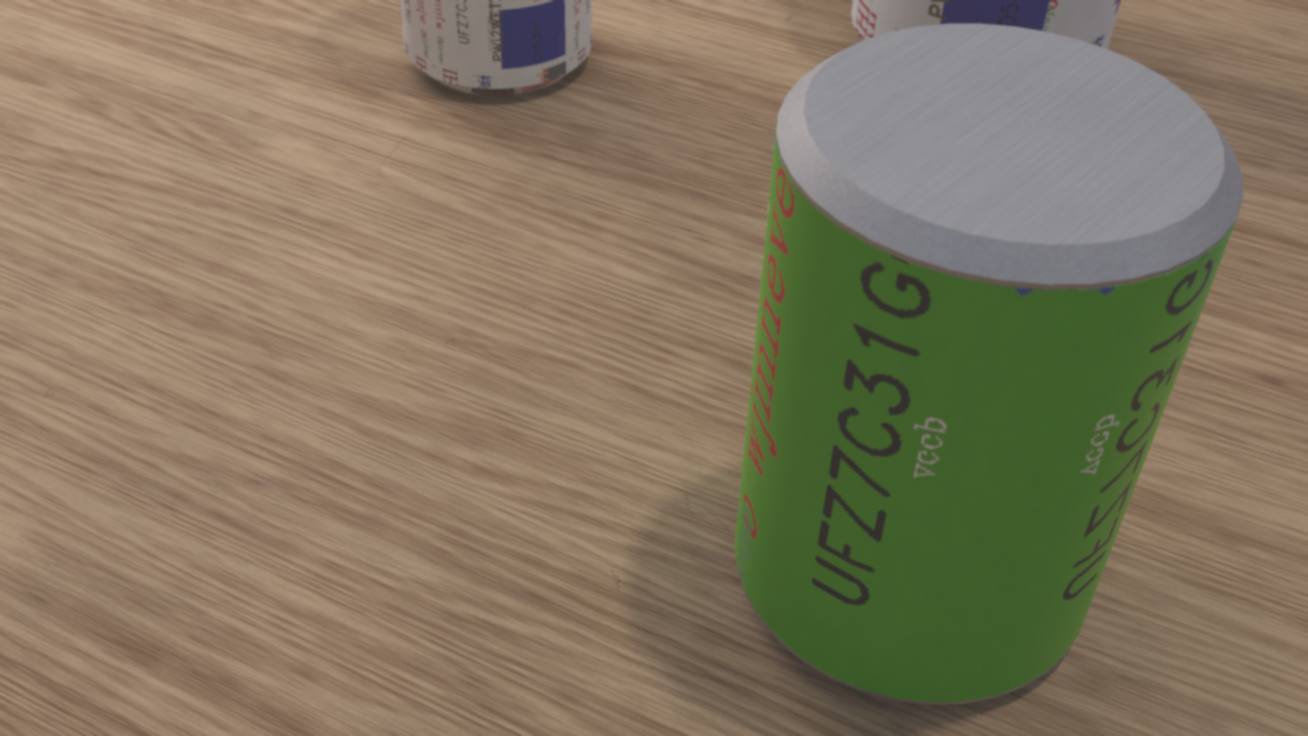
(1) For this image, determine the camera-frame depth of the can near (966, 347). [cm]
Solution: Around 20.2 centimeters.
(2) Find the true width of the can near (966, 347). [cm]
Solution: It's about 7.0 centimeters across.
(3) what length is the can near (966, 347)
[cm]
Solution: I'd say 12.5 centimeters.
